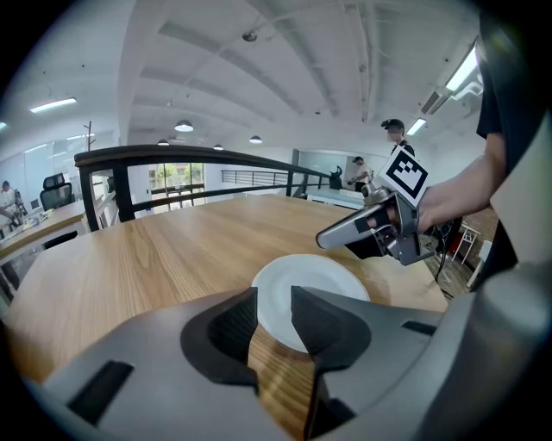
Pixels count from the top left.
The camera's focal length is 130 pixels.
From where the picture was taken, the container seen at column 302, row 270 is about 18.8 cm away.
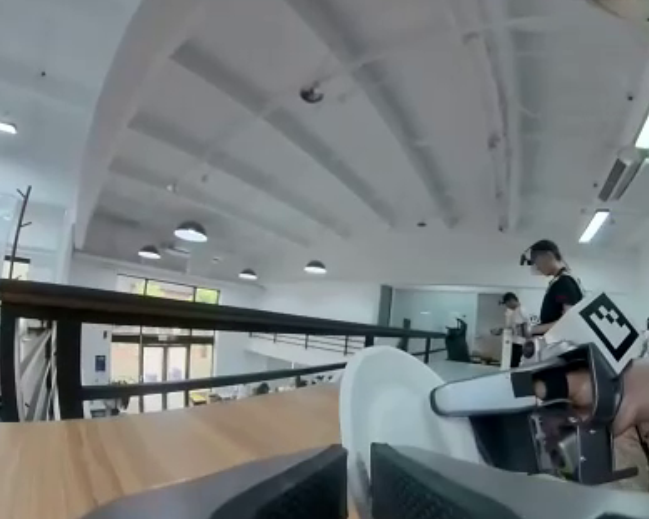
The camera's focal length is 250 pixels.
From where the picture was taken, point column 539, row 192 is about 340.4 cm away.
